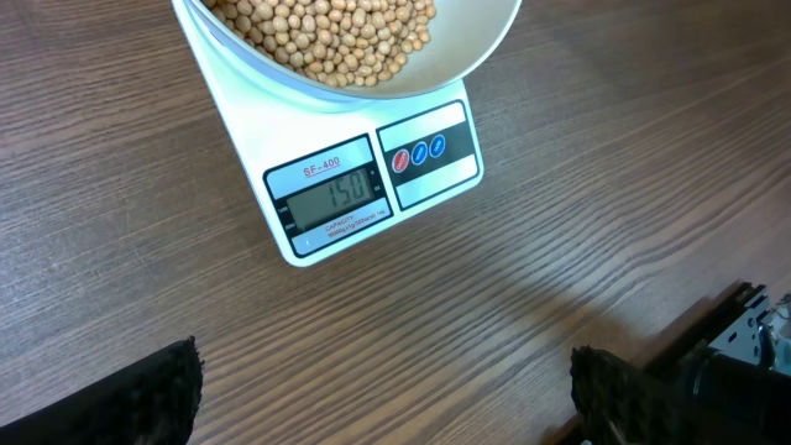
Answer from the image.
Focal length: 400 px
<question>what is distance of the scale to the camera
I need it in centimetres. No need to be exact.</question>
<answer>24 cm</answer>
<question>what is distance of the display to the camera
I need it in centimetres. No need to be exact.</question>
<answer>24 cm</answer>
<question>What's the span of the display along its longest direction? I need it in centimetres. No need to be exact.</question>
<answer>5 cm</answer>
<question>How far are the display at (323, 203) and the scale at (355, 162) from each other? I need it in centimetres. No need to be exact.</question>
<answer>3 cm</answer>
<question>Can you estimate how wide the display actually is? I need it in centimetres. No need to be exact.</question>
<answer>2 cm</answer>
